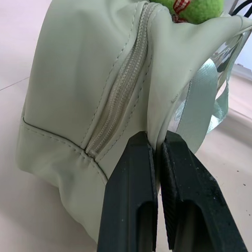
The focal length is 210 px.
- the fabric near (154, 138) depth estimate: 8 centimeters
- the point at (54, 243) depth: 14 centimeters
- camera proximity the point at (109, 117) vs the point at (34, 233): The point at (109, 117)
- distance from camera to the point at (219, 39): 9 centimeters
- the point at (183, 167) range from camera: 6 centimeters
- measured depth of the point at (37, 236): 14 centimeters
